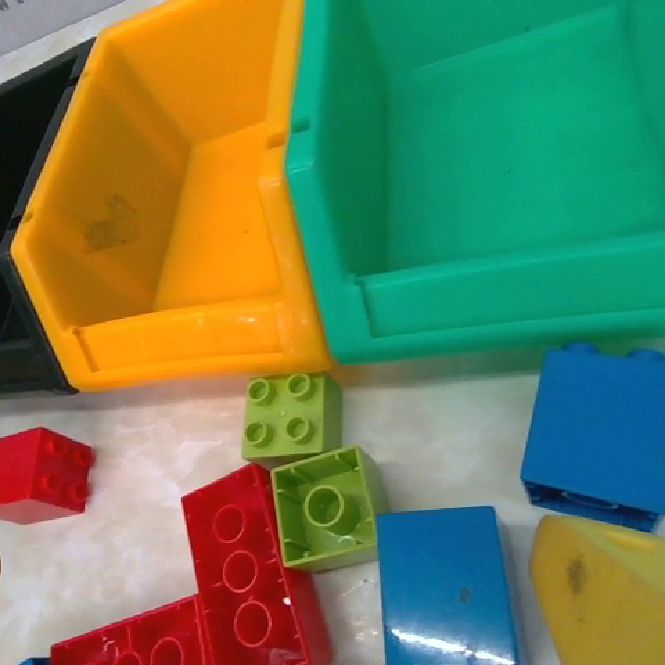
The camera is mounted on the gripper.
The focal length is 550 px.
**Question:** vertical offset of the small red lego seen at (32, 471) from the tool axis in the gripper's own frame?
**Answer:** 3.0 inches down

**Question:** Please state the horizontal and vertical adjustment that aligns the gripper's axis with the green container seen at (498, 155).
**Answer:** 3.9 inches to the right and 1.7 inches up

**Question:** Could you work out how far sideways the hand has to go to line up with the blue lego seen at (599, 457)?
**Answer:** 3.3 inches to the right

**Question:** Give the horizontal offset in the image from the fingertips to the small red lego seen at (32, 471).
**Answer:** 3.8 inches to the left

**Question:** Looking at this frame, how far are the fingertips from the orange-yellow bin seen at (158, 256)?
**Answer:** 8.6 inches

